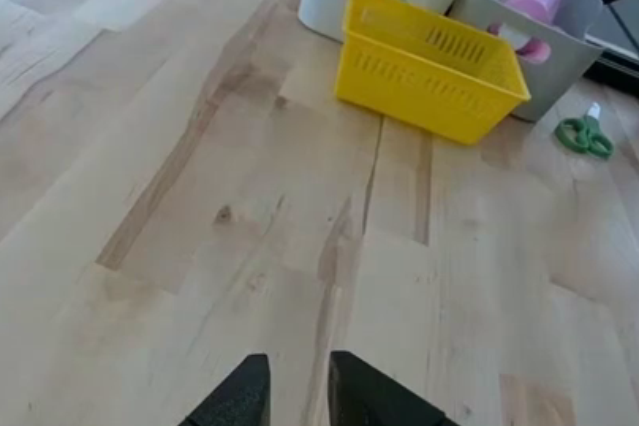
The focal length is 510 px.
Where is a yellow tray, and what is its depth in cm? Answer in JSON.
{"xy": [429, 70], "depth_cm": 38.2}
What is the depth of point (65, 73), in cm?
34.2
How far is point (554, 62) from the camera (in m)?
0.449
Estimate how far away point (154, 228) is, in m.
0.275
